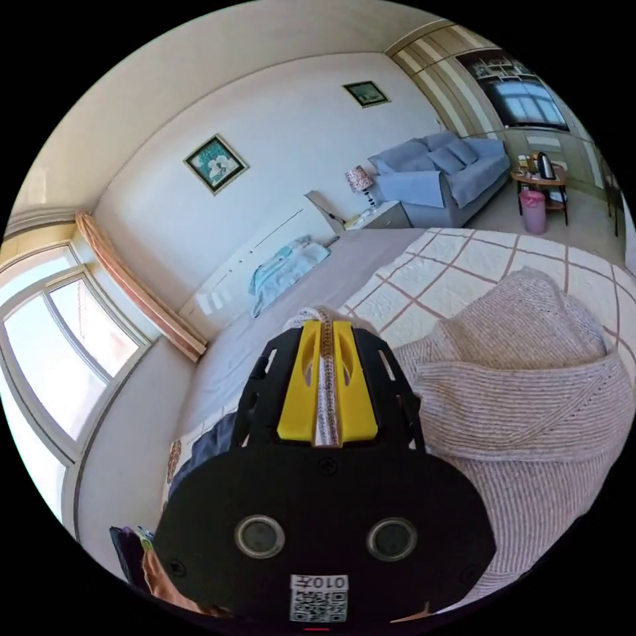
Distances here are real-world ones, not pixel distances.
Operator: How far is point (179, 334) located from point (291, 348)? Roughly is fine. Write numbers in words.
Robot: Two hundred thirteen centimetres.
Operator: Check whether the distance from the camera to point (291, 348) is below 6 centimetres. True or false?
Robot: False.
Operator: Is point (334, 236) more in the foreground than point (428, 410)? True or false?
Robot: False.
Operator: Find the distance between point (265, 171) and the camera. Roughly is fine. Write numbers in words.
Robot: One hundred fifty-three centimetres.
Operator: What's the 3D distance point (265, 171) to point (293, 169)? Roughly is fine. Write numbers in words.
Robot: Thirty centimetres.
Operator: Straight-line distance, point (334, 236) to point (276, 195)? Roughly is fine. Write numbers in words.
Robot: Seventy-nine centimetres.
Operator: What depth would a depth sensor at the camera report for point (293, 169)? Roughly is fine. Write numbers in words.
Robot: One hundred fifty-eight centimetres.
